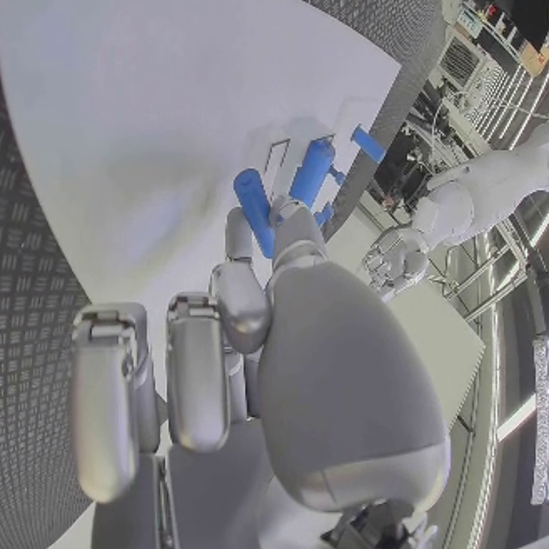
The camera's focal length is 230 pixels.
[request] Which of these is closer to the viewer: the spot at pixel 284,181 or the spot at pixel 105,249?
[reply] spot at pixel 105,249
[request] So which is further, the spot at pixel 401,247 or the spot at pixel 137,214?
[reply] spot at pixel 401,247
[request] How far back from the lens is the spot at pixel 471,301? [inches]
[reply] 75.7
